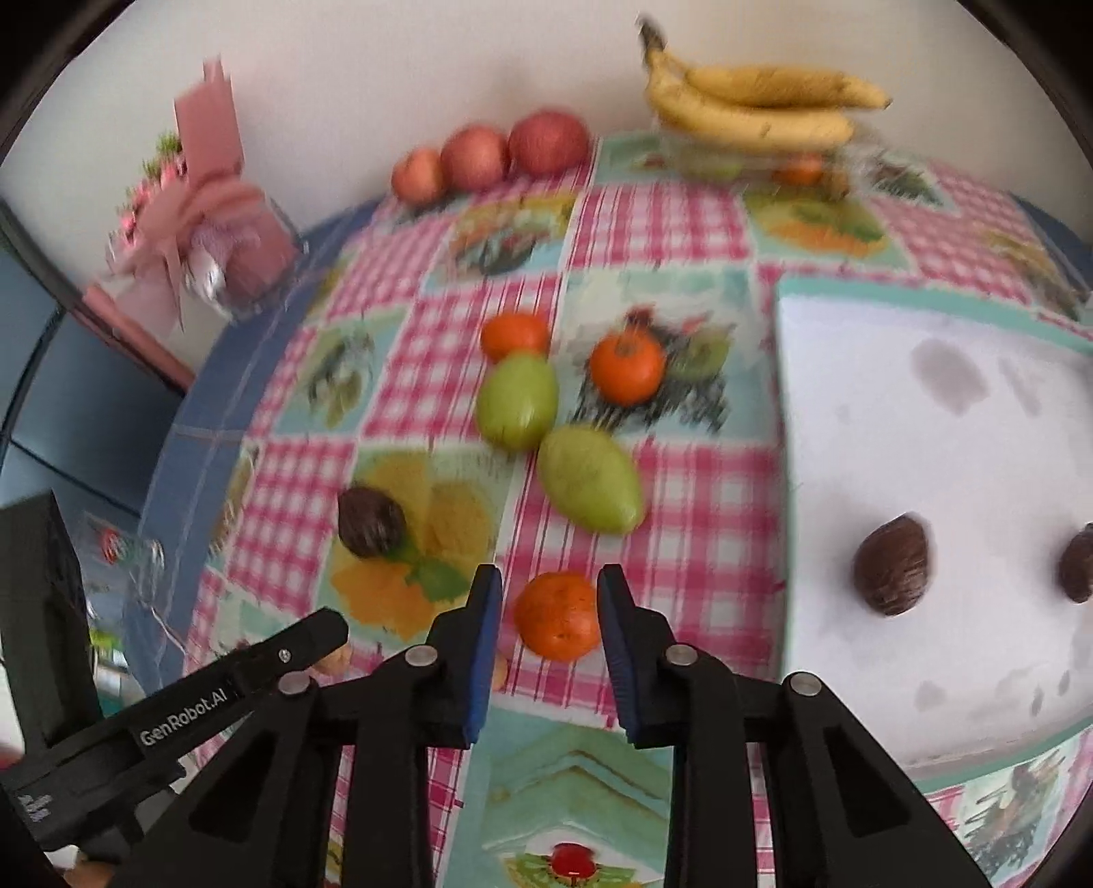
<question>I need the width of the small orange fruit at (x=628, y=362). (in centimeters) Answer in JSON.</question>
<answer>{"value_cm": 3.7}</answer>
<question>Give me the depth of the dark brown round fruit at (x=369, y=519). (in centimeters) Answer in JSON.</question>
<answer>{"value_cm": 19.5}</answer>
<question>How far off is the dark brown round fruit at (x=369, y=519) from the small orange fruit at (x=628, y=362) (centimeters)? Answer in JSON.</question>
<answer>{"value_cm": 14.5}</answer>
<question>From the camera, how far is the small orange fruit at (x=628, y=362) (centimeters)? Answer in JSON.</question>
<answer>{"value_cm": 18.4}</answer>
